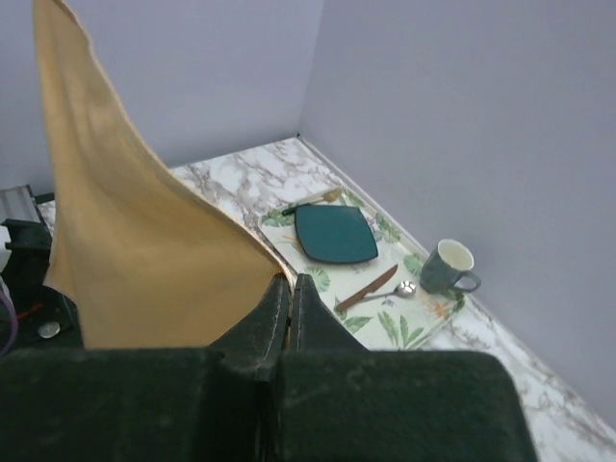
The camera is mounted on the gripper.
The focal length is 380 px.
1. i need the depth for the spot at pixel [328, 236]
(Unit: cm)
88.3
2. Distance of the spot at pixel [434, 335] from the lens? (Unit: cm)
78.8
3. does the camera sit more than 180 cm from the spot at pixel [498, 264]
Nope
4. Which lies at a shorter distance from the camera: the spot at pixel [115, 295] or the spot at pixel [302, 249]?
spot at pixel [115, 295]
